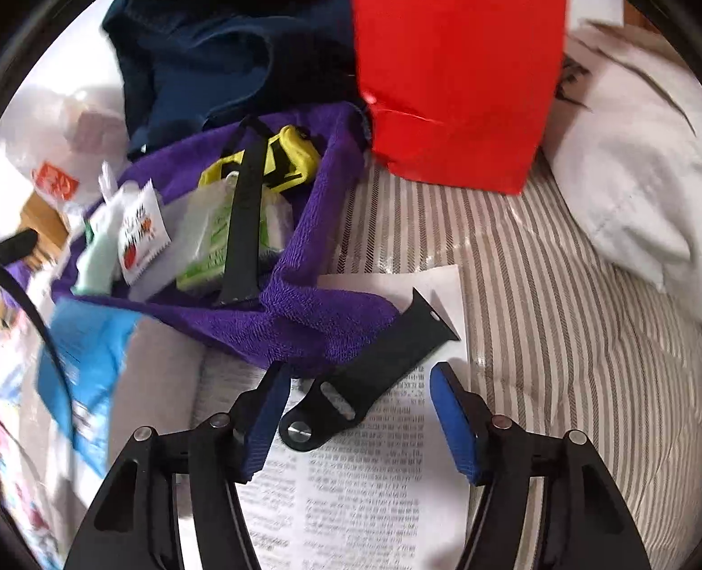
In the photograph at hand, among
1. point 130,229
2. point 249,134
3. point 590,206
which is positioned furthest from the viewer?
point 249,134

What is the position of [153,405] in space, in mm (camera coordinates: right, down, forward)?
(-97, 57, 100)

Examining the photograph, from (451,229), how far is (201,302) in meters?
0.159

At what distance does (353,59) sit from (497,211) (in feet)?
0.661

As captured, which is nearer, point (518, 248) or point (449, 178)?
point (518, 248)

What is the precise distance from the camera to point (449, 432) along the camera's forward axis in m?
0.083

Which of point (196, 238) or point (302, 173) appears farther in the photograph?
point (302, 173)

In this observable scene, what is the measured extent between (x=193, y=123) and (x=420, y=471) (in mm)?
378

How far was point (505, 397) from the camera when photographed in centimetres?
10.7

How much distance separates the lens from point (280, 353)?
11.4cm

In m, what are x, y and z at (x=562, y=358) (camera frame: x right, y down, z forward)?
(0.110, 0.037, 0.109)

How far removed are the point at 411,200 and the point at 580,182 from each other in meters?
0.123

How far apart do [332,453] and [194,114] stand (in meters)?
0.364

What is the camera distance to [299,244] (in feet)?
0.413

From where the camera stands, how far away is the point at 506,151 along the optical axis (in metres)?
0.140

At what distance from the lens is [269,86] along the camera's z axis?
0.170 metres

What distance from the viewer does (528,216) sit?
0.159m

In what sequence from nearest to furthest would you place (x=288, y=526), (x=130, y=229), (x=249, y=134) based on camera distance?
(x=288, y=526) < (x=130, y=229) < (x=249, y=134)

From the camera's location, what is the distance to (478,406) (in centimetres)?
7.8

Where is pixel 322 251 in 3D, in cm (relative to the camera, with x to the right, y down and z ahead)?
(-1.4, -1.7, 13.9)

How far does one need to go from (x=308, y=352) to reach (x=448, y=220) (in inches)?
4.67

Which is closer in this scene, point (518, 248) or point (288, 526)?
point (288, 526)

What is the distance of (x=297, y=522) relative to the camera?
0.091 metres
